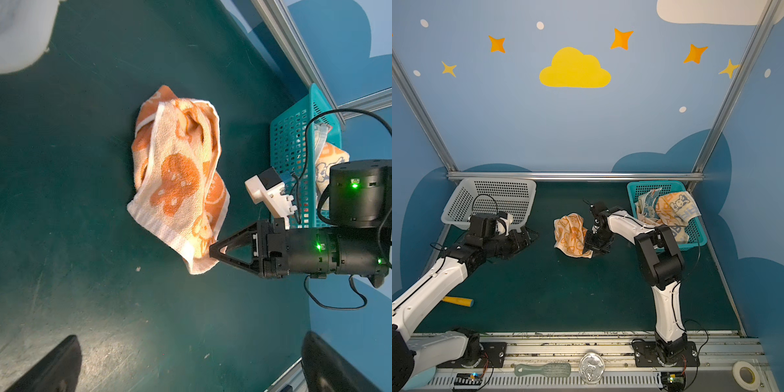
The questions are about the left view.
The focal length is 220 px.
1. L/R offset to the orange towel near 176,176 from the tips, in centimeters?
left by 1.5 cm
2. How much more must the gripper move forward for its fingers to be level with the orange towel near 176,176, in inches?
roughly 7.2 in
